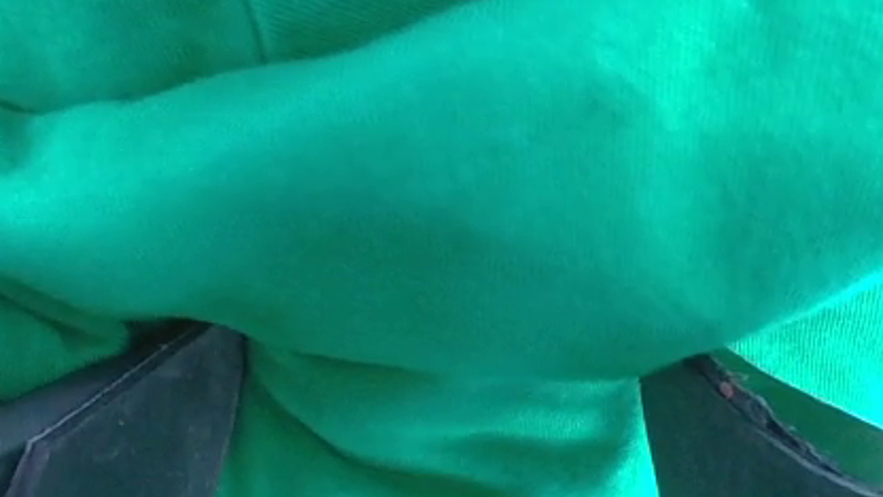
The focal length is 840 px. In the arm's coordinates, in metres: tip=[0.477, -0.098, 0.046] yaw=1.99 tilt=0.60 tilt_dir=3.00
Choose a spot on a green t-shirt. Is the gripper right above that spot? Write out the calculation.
Green t-shirt: pixel (504, 64)
Where the gripper would land: (436, 324)
Offset right in the picture ≈ -0.001 m
Offset up in the picture ≈ 0.052 m
Picture right, in the arm's axes = (cos(yaw), sin(yaw)) = (cos(1.99), sin(1.99)) = (-0.407, 0.913)
Picture up, in the arm's axes = (-sin(yaw), cos(yaw)) = (-0.913, -0.407)
Move = offset right * picture right + offset up * picture up = -0.001 * (-0.407, 0.913) + 0.052 * (-0.913, -0.407) = (-0.047, -0.022) m
New position = tip + move = (0.477, -0.098) + (-0.047, -0.022) = (0.430, -0.120) m
Distance to move = sqrt((-0.047)^2 + (-0.022)^2) = 0.052 m
Lined up (within 0.02 m)? 0.052 >= 0.02, so no
